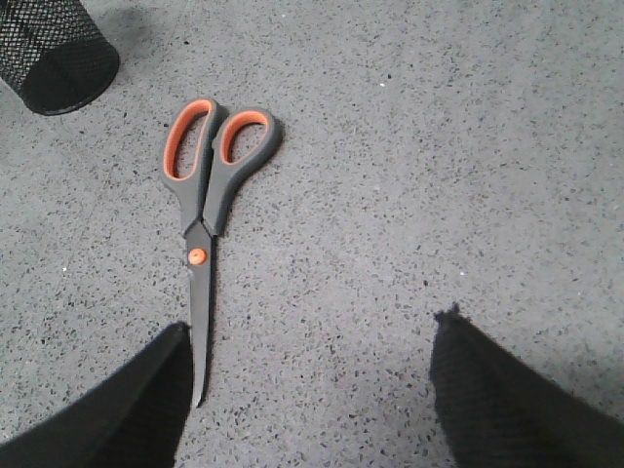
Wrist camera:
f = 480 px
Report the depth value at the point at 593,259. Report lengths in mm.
238 millimeters
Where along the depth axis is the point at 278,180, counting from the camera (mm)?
299 millimeters
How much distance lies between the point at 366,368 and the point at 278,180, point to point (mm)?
127 millimeters
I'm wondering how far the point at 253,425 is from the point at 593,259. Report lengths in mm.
184 millimeters
